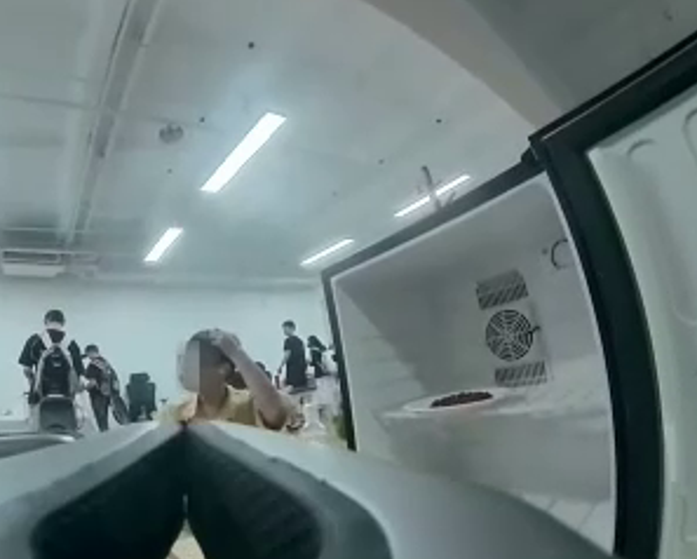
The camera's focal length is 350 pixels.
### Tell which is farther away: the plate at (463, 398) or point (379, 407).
point (379, 407)

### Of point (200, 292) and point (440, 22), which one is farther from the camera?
point (200, 292)

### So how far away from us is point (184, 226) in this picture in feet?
around 14.9 ft

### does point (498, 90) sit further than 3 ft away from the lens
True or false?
true

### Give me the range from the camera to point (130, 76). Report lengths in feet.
around 6.9 ft

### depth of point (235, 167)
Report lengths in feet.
around 9.6 ft

